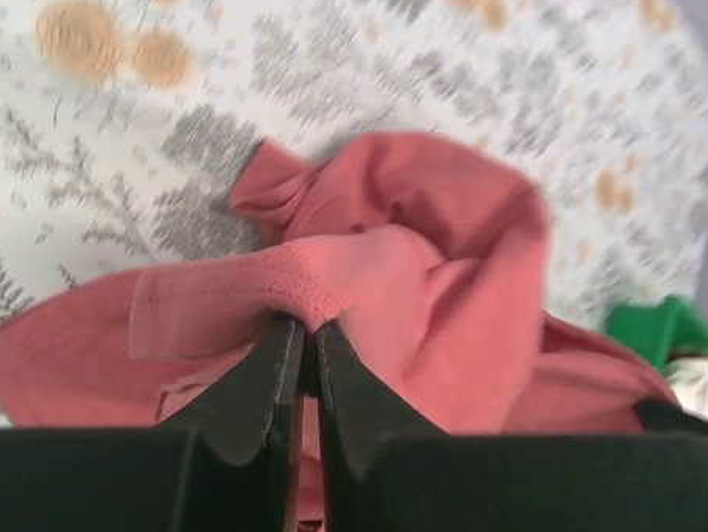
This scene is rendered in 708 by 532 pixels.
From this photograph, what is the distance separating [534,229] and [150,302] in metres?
0.263

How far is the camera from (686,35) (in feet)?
2.291

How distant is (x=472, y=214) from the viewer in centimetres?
37.5

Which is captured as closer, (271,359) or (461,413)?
(271,359)

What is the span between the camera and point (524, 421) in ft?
1.160

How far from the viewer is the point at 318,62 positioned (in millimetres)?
373

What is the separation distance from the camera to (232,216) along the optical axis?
1.124 feet

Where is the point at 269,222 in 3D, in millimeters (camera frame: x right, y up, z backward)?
(-48, 25, -346)

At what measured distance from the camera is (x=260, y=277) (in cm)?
14.2

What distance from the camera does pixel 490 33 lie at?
1.566 ft

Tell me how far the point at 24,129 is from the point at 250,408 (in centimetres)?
24.0

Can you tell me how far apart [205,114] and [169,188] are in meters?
0.045

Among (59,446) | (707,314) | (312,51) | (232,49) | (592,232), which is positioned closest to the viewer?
(59,446)

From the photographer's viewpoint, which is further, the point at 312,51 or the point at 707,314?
the point at 707,314

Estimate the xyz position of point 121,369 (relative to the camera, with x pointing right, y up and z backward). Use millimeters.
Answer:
(-113, -50, -294)

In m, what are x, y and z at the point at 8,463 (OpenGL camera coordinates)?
(-0.019, -0.011, -0.032)

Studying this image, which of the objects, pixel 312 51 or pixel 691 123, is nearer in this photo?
pixel 312 51

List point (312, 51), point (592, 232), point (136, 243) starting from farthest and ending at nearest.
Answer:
point (592, 232) > point (312, 51) > point (136, 243)

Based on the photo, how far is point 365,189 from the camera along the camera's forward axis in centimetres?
37.2

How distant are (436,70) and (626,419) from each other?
0.855 ft

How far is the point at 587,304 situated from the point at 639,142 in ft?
0.601

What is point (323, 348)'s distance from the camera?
0.385 feet
